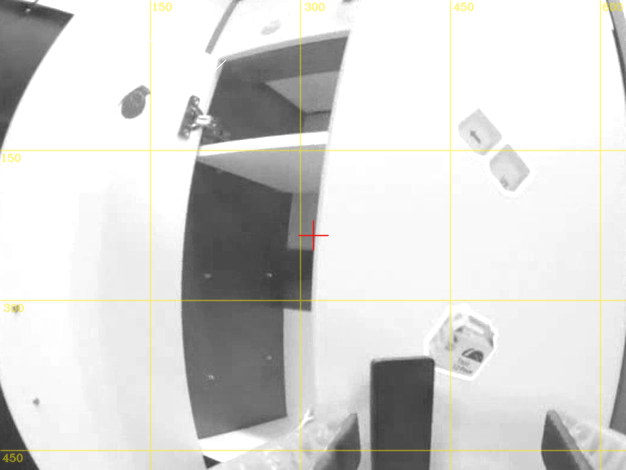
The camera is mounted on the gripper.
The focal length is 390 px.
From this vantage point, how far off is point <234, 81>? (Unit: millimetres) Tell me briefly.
I'd say 531 millimetres.

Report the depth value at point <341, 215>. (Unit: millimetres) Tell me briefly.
219 millimetres.

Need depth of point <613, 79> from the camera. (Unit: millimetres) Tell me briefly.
Approximately 251 millimetres.

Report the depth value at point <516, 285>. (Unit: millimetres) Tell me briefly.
That's 226 millimetres.

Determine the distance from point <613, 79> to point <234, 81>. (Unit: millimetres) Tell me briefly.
I get 490 millimetres.

